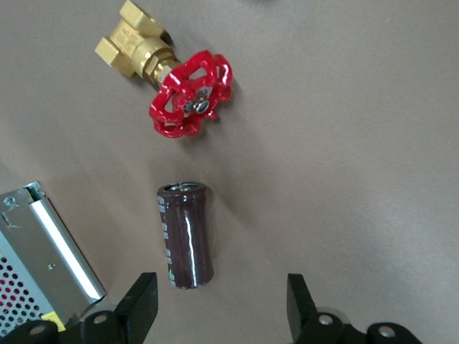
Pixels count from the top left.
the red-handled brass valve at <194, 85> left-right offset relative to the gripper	Left by 0.5 in
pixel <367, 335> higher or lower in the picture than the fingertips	Lower
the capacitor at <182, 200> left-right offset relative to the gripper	Left by 0.9 in
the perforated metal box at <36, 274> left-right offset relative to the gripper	Left by 4.7 in
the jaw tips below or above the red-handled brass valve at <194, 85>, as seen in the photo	Below
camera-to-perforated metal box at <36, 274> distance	7.7 in
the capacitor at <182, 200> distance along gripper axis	0.8 in
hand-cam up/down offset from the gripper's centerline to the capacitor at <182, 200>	Up by 1.9 in
